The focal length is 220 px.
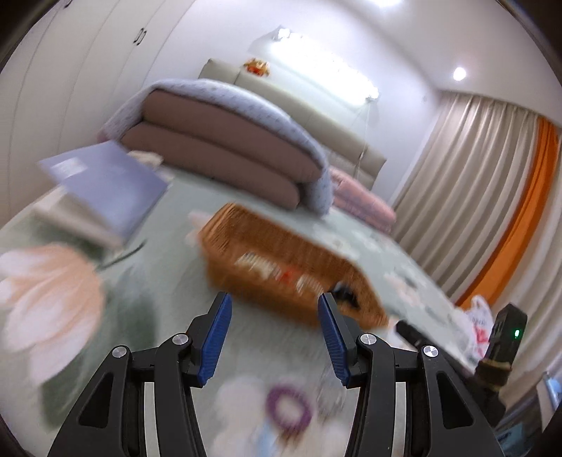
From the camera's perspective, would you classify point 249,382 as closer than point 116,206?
Yes

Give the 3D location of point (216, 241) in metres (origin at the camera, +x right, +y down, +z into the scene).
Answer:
(-0.081, 0.001, 0.281)

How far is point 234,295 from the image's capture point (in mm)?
268

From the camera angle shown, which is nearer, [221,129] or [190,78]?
[221,129]

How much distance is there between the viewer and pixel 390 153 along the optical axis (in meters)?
2.036

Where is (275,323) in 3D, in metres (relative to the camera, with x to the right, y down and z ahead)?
(-0.001, 0.107, 0.267)

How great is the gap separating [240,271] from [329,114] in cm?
203.0

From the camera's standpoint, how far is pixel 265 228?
1.269ft

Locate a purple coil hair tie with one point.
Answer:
[288,411]

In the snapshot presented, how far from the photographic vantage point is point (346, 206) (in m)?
1.401

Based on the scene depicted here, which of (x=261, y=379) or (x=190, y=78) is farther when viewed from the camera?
(x=190, y=78)

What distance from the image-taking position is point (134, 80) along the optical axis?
42.49 inches

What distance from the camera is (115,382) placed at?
0.044 meters

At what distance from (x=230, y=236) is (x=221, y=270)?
0.142m

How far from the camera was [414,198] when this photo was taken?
1.993 m

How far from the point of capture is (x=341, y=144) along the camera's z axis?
68.97 inches

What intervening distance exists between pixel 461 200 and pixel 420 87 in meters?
1.464

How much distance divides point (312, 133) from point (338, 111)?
0.453 metres
